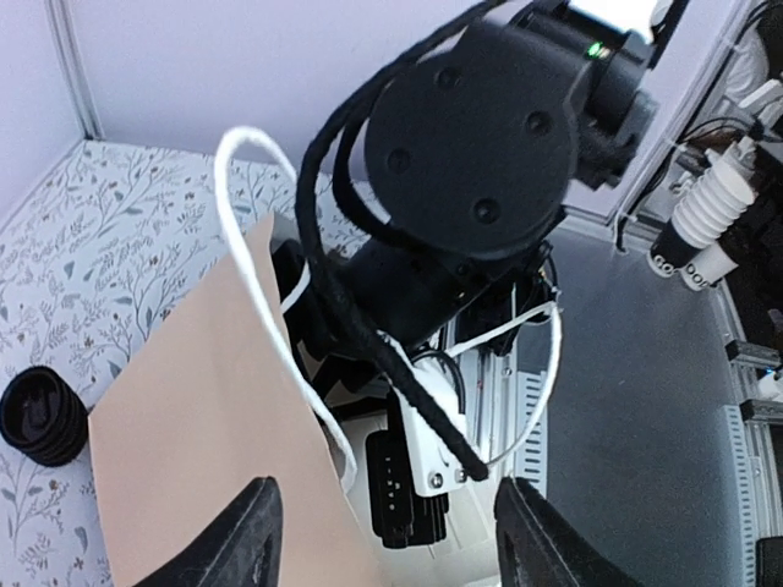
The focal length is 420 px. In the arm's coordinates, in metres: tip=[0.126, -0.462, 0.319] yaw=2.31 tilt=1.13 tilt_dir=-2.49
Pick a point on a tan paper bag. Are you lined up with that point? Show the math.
Tan paper bag: pixel (202, 391)
Spot straight below the gripper: (334, 549)
Offset right in the picture: about -0.081 m
Offset up in the picture: about 0.061 m
Picture right, in the arm's axes = (cos(yaw), sin(yaw)) = (cos(2.31), sin(2.31)) = (-0.674, 0.739)
Picture up, in the arm's axes = (-sin(yaw), cos(yaw)) = (-0.739, -0.674)
Move = offset right * picture right + offset up * picture up = -0.081 * (-0.674, 0.739) + 0.061 * (-0.739, -0.674) = (0.010, -0.101) m
Goal = tip + move = (0.126, -0.462) + (0.010, -0.101) = (0.136, -0.563) m
Length of the move = sqrt(0.010^2 + (-0.101)^2) = 0.101 m
Lined up (within 0.02 m)? 0.101 >= 0.02, so no
